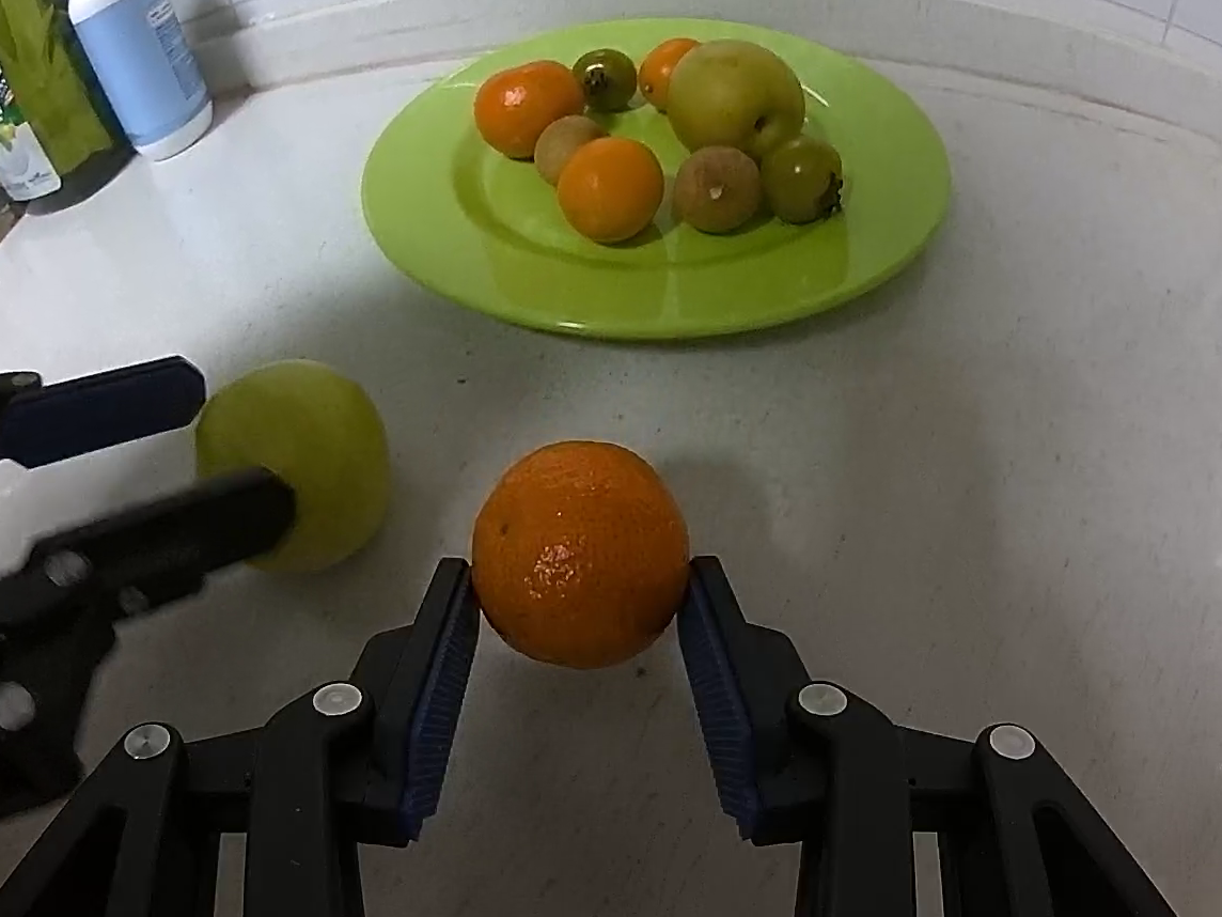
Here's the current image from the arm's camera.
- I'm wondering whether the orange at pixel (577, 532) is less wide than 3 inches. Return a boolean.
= True
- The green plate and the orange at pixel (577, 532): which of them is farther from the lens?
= green plate
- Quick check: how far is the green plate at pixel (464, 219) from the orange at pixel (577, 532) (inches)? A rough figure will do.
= 6
